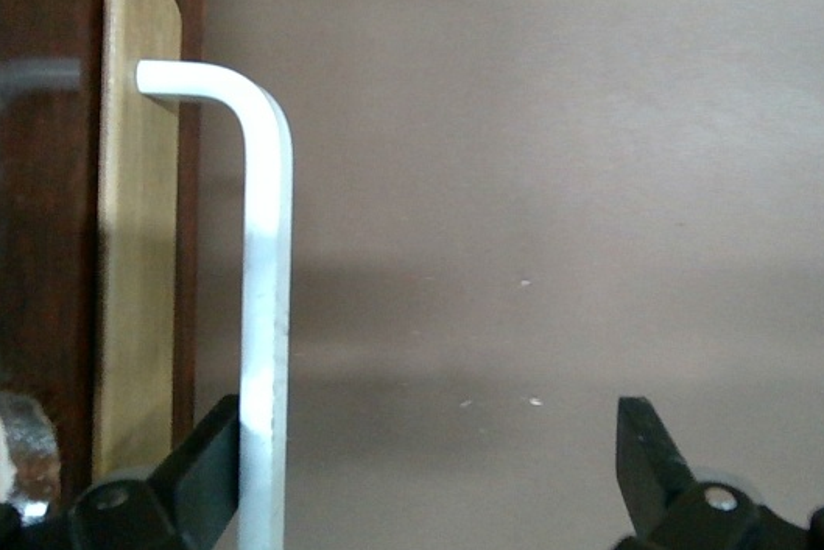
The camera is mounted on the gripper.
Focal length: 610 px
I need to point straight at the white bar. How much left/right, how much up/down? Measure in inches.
2.2 inches left, then 3.6 inches up
